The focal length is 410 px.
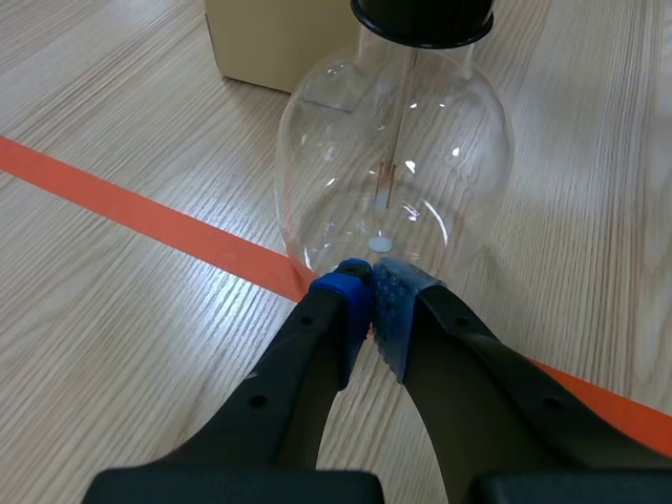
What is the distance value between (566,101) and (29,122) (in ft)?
1.113

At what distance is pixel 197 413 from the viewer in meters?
0.165

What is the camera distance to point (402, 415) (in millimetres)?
166

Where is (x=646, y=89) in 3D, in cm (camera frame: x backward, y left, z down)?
(-27.9, -20.9, -11.7)

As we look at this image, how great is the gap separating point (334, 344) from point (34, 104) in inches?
10.88

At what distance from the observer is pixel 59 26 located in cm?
30.0

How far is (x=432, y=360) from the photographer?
0.310ft

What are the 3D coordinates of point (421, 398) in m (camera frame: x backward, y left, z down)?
(-0.102, -0.020, 0.034)

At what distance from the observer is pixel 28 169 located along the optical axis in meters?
0.229

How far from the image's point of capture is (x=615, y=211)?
0.729ft

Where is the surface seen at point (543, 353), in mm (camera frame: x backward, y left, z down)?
(-180, -89, 41)

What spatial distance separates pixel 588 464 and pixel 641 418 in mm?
149

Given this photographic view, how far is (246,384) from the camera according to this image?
7.2 centimetres

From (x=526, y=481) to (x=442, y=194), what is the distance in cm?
11.6

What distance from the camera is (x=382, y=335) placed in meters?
0.120

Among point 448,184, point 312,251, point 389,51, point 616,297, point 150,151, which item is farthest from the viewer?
point 150,151

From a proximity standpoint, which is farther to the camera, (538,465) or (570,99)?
(570,99)

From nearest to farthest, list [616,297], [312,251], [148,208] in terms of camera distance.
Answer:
[312,251] → [616,297] → [148,208]

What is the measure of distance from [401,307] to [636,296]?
0.506 ft

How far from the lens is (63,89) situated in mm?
265

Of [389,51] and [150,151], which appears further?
[150,151]

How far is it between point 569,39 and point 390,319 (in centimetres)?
31.0
